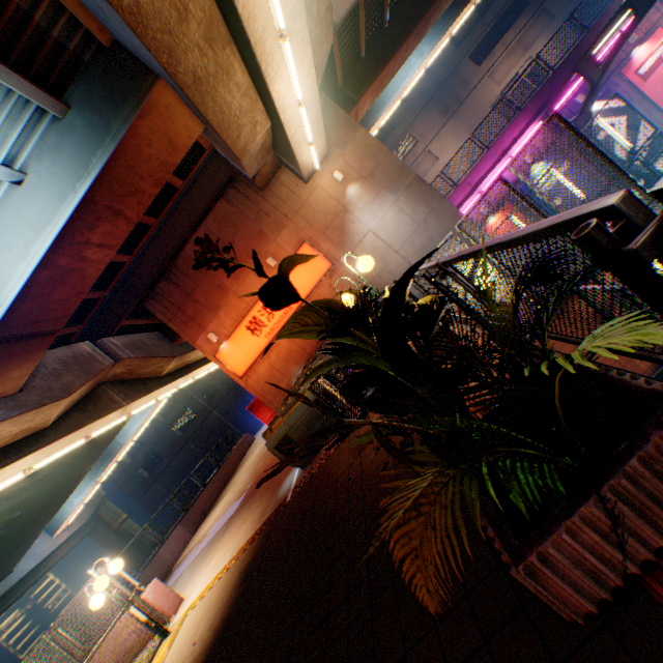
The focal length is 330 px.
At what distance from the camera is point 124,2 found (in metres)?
4.66

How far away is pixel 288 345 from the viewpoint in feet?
50.2

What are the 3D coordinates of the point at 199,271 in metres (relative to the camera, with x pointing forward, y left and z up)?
(15.11, 6.02, 2.71)

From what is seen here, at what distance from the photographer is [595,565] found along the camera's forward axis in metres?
1.42

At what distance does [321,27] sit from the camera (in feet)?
28.7

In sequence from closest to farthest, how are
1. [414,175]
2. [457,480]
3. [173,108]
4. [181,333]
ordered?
[457,480] → [173,108] → [414,175] → [181,333]

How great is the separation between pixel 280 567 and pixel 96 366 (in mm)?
12311

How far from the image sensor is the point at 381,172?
1420cm

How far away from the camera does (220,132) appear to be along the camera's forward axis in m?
8.27

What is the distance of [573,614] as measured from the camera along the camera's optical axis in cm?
143

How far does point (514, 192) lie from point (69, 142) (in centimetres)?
920

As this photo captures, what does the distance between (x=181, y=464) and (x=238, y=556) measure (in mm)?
41824

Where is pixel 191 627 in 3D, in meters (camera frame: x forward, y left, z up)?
(6.41, 2.72, -5.72)

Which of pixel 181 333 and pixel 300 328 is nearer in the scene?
pixel 300 328

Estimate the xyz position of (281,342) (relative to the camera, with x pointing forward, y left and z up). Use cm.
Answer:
(1529, 232, -50)

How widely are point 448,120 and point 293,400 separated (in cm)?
4087

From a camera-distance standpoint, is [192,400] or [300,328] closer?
[300,328]

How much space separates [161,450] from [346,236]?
135 ft

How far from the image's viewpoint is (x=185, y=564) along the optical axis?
40.6 feet

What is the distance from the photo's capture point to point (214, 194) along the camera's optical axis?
48.4ft

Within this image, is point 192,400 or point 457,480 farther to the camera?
point 192,400

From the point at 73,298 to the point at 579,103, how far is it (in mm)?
24009

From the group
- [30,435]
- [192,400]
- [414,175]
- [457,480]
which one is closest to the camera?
[457,480]
